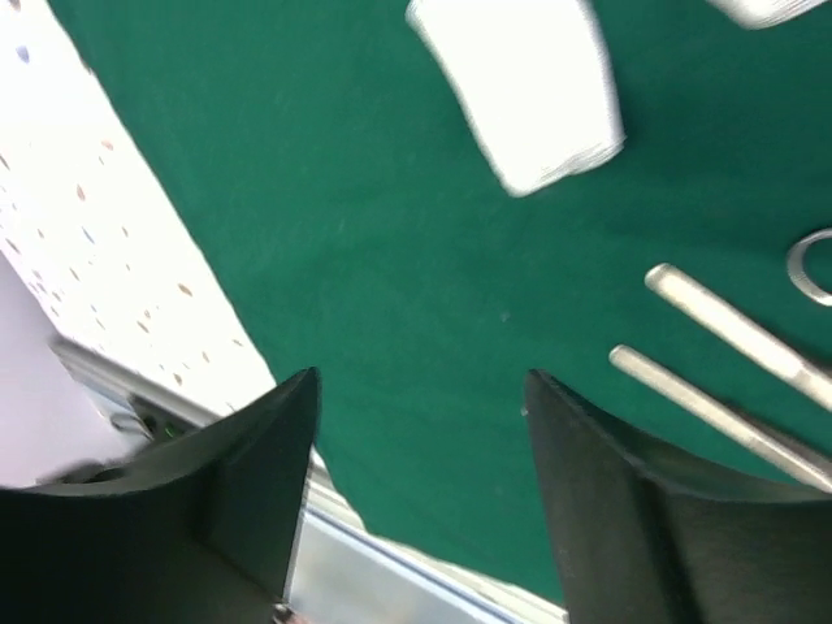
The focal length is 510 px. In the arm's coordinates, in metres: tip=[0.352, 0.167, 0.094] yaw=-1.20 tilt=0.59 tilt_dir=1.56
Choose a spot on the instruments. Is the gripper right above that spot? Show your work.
Instruments: pixel (744, 334)
Where the gripper would land: (531, 256)
Gap right in the picture ≈ 0.080 m
Gap up in the picture ≈ -0.004 m
Picture right, in the arm's axes = (cos(yaw), sin(yaw)) = (cos(-1.20), sin(-1.20)) = (0.362, -0.932)
Picture up, in the arm's axes = (-sin(yaw), cos(yaw)) = (0.932, 0.362)
Move = gap right * picture right + gap up * picture up = 0.080 * (0.362, -0.932) + (-0.004) * (0.932, 0.362) = (0.025, -0.076) m
New position = tip + move = (0.352, 0.167) + (0.025, -0.076) = (0.377, 0.091) m
Length of the move = sqrt(0.025^2 + (-0.076)^2) = 0.080 m
Lined up (within 0.02 m)? 0.080 >= 0.02, so no
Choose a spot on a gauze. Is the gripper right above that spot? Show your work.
Gauze: pixel (520, 85)
Where the gripper would land: (531, 256)
Gap right in the picture ≈ -0.009 m
Gap up in the picture ≈ 0.065 m
Picture right, in the arm's axes = (cos(yaw), sin(yaw)) = (cos(-1.20), sin(-1.20)) = (0.362, -0.932)
Picture up, in the arm's axes = (-sin(yaw), cos(yaw)) = (0.932, 0.362)
Move = gap right * picture right + gap up * picture up = -0.009 * (0.362, -0.932) + 0.065 * (0.932, 0.362) = (0.057, 0.032) m
New position = tip + move = (0.352, 0.167) + (0.057, 0.032) = (0.409, 0.199) m
Length of the move = sqrt(0.057^2 + 0.032^2) = 0.065 m
Lined up (within 0.02 m)? 0.065 >= 0.02, so no
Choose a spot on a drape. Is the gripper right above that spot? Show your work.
Drape: pixel (352, 221)
Where the gripper would land: (531, 256)
Gap right in the picture ≈ -0.091 m
Gap up in the picture ≈ -0.010 m (as if seen from straight overhead; perspective puts the point's pixel above the landing spot)
Picture right, in the arm's axes = (cos(yaw), sin(yaw)) = (cos(-1.20), sin(-1.20)) = (0.362, -0.932)
Picture up, in the arm's axes = (-sin(yaw), cos(yaw)) = (0.932, 0.362)
Move = gap right * picture right + gap up * picture up = -0.091 * (0.362, -0.932) + (-0.010) * (0.932, 0.362) = (-0.042, 0.081) m
New position = tip + move = (0.352, 0.167) + (-0.042, 0.081) = (0.310, 0.248) m
Length of the move = sqrt((-0.042)^2 + 0.081^2) = 0.091 m
Lined up (within 0.02 m)? 0.091 >= 0.02, so no
